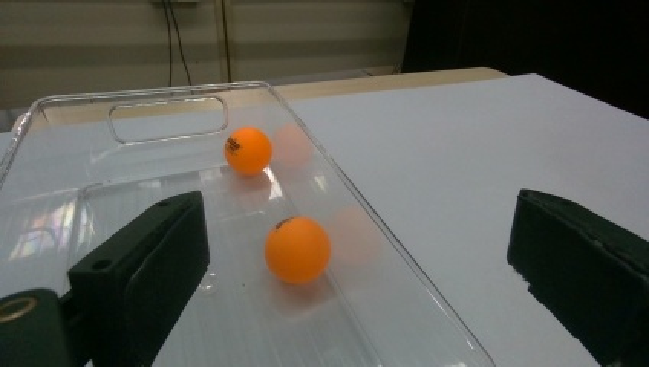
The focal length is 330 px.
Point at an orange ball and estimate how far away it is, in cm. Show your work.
Pixel: (299, 248)
Edges: (297, 217), (297, 283)
Span in the image = 283 − 217 = 66 px
Actual span ≈ 3.8 cm
Depth = focal length × actual span ÷ span in the image = 330 × 3.8 ÷ 66 = 19.0 cm
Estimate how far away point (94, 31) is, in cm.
118.3
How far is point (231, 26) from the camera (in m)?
1.391
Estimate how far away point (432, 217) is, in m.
0.280
